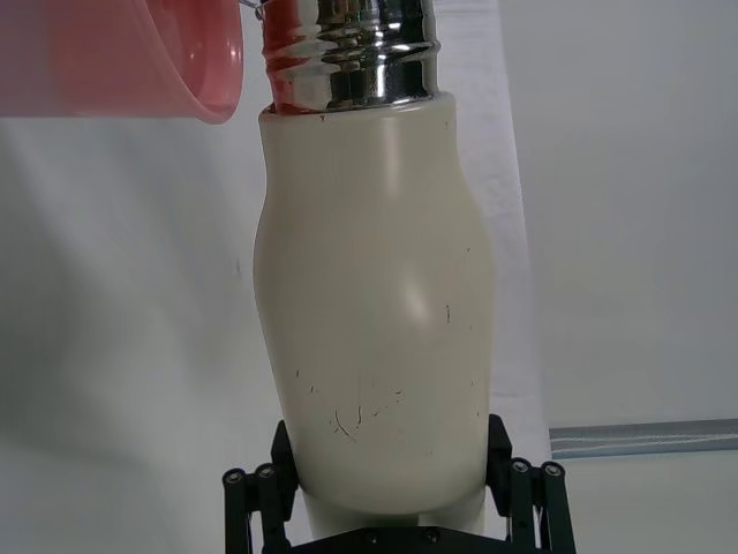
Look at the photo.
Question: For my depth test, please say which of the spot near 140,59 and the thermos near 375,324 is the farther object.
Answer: The thermos.

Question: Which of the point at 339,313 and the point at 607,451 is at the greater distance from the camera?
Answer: The point at 607,451.

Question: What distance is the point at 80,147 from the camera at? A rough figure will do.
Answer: Roughly 0.19 m.

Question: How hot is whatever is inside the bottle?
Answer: Can't tell from the photo.

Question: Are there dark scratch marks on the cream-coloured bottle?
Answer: Yes, the bottle has several dark scratch marks on it.

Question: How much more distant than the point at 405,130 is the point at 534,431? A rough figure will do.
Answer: Roughly 0.45 m.

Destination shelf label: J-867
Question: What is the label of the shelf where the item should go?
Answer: The item should go to the shelf labelled J-867.

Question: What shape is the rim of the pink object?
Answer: Round

